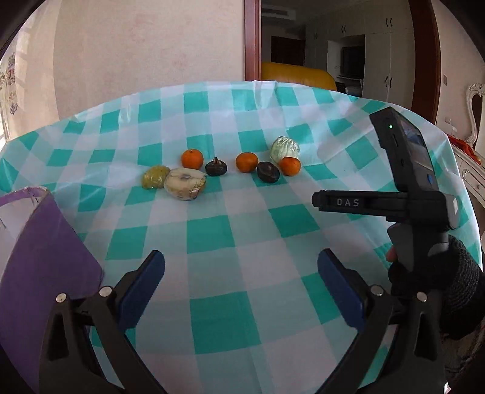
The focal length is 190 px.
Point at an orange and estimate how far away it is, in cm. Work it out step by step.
Position in the image: (246, 161)
Opposite edges: (235, 162), (258, 162)
Apparent size = 258 - 235 = 23 px
Real size ≈ 4.1 cm
Depth = focal length × real size / apparent size = 190 × 4.1 / 23 = 33.9 cm
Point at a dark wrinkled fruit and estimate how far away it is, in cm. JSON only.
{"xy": [268, 173], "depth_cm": 30.8}
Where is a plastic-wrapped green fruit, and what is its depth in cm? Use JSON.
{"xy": [154, 178], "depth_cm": 30.1}
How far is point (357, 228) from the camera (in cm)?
22.6
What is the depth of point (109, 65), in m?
0.527
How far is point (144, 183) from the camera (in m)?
0.302
